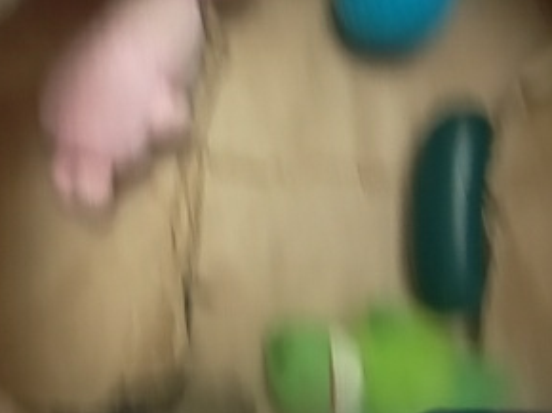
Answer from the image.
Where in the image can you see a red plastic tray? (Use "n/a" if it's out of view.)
n/a
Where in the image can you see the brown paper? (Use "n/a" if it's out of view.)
(276, 166)
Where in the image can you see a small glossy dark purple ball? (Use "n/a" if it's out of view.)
n/a
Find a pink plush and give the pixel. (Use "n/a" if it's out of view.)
(124, 78)
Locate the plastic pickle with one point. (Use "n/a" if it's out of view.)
(450, 210)
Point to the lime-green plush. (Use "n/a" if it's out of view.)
(377, 358)
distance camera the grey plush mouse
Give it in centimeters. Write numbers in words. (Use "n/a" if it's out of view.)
n/a
